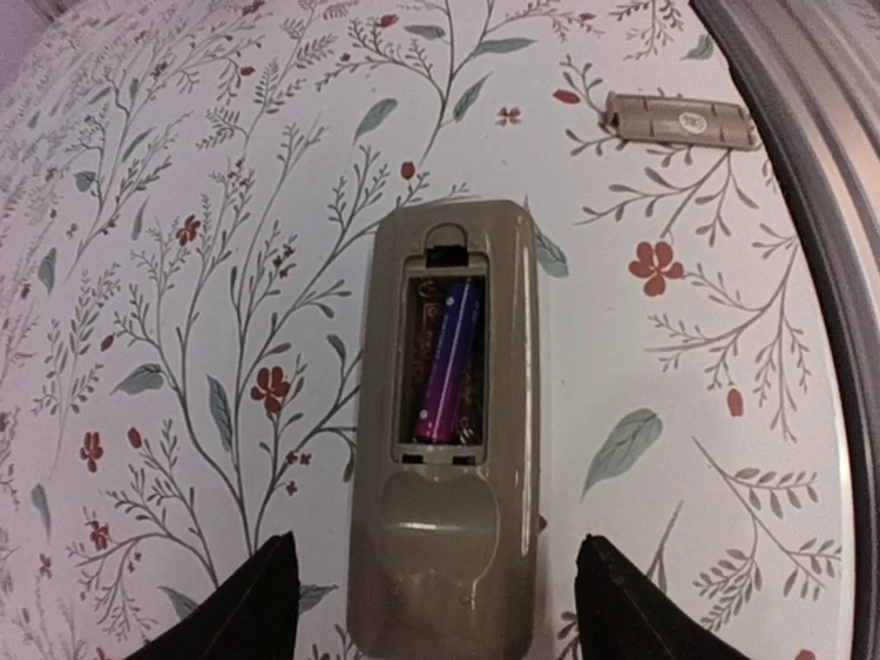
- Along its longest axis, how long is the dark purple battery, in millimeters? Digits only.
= 44
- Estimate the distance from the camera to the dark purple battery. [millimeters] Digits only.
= 116
